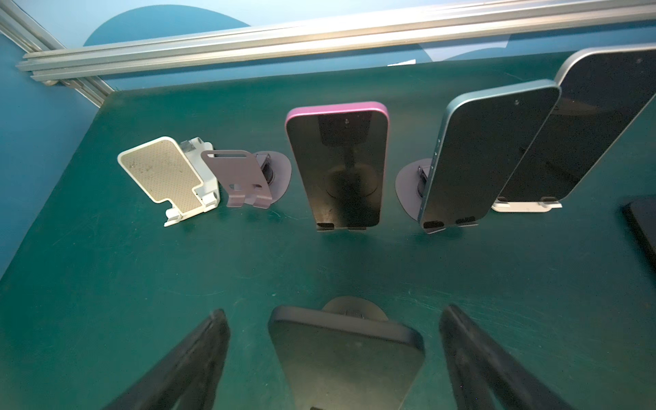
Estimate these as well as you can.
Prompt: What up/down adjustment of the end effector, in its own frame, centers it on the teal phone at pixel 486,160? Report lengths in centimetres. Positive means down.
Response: -2.4

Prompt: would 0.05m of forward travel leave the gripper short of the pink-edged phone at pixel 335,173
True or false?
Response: True.

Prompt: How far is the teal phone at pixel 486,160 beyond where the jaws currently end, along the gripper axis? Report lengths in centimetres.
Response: 10.9

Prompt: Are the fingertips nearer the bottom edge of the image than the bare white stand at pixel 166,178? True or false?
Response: True.

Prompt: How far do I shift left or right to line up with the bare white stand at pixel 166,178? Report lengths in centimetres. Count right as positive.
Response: -19.4

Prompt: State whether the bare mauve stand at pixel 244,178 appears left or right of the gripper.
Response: left

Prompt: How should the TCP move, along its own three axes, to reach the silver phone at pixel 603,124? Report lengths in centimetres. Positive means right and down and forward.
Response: 22.8, -4.6, 12.8

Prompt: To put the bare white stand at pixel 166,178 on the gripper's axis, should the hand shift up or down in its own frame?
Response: down

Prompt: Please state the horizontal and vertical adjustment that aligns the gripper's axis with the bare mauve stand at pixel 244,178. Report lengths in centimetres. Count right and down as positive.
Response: -9.6, 2.3

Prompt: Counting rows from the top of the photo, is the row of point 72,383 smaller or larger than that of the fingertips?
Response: Larger.

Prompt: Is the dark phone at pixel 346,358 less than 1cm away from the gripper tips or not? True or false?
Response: False.

